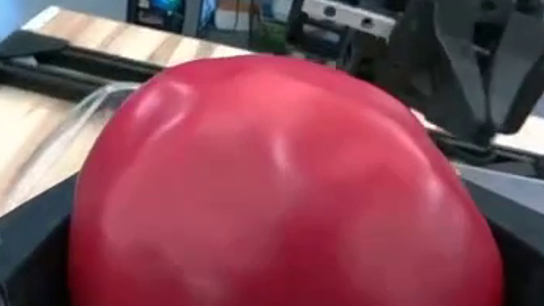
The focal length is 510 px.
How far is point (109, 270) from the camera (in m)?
0.07
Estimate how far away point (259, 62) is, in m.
0.08
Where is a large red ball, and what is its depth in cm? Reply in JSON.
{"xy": [284, 256], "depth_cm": 6.2}
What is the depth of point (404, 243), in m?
0.06
